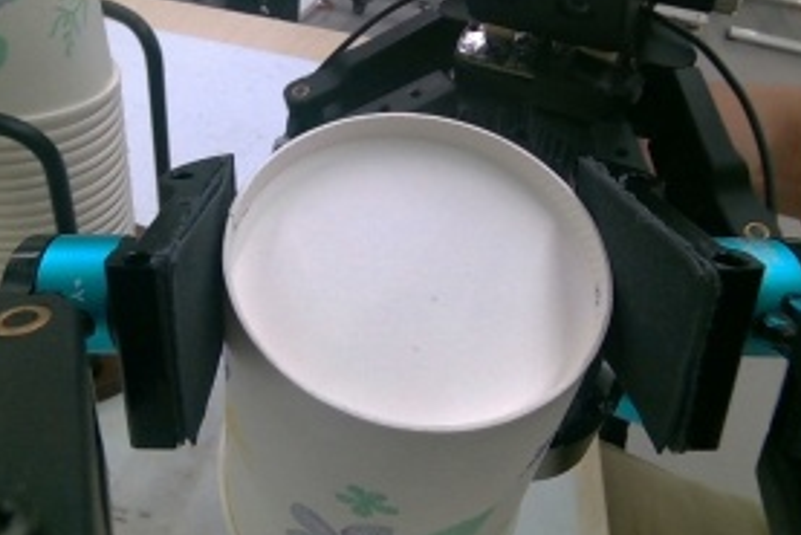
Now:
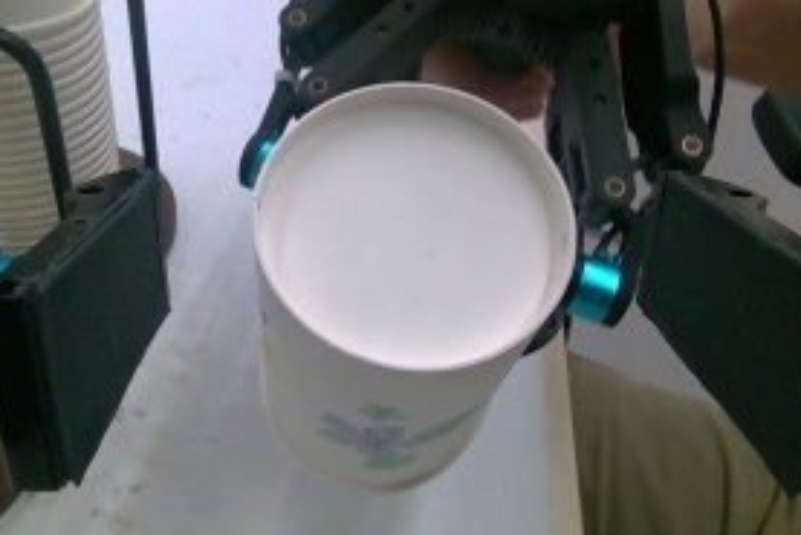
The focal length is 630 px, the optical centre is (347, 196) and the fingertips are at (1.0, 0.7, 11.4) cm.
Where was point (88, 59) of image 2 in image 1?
[105, 145]
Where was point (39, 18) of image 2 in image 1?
[56, 107]
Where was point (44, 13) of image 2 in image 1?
[63, 101]
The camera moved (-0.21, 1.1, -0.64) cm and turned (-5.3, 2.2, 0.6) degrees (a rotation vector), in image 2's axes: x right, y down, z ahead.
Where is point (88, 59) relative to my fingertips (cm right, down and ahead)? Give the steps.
In image 1: (105, 145)
Lens distortion: small
Without the rotation = (105, 145) rotated by (5.3, -2.2, -0.6) degrees = (73, 87)
Parallax in y = 87 - 59 = 28 px
Pixels from centre = 87 - 196 = -109 px
Depth = (focal length * move down - pixels from centre * move ahead) / parallax = (630 * 1.1 - (-109) * (-0.64)) / 28 = (693 - 69.76) / 28 = 623.24 / 28 = 22.3 cm
Right of the camera = (x - centre x) * depth / focal length = (88 - 347) * 22.3 / 630 = -9.2 cm
Down from the camera = (y - centre y) * depth / focal length = (59 - 196) * 22.3 / 630 = -4.8 cm
Offset = (right, down, depth) - fingertips = (-9.2, -4.8, 22.3) - (1.0, 0.7, 11.4) = (-10.2, -5.5, 10.9) cm
If I closed now, would that point be between the fingertips? no
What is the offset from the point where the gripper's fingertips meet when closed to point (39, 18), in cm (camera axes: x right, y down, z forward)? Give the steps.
In image 1: (56, 107)
Lens distortion: small
Without the rotation = (56, 107) rotated by (5.3, -2.2, -0.6) degrees = (19, 48)
Parallax in y = 48 - 18 = 30 px
Pixels from centre = 48 - 196 = -148 px
Depth = (focal length * move down - pixels from centre * move ahead) / parallax = (630 * 1.1 - (-148) * (-0.64)) / 30 = (693 - 94.72) / 30 = 598.28 / 30 = 19.9 cm
Right of the camera = (x - centre x) * depth / focal length = (39 - 347) * 19.9 / 630 = -9.7 cm
Down from the camera = (y - centre y) * depth / focal length = (18 - 196) * 19.9 / 630 = -5.6 cm
Offset = (right, down, depth) - fingertips = (-9.7, -5.6, 19.9) - (1.0, 0.7, 11.4) = (-10.7, -6.3, 8.5) cm
If I closed now, would that point be between the fingertips? no
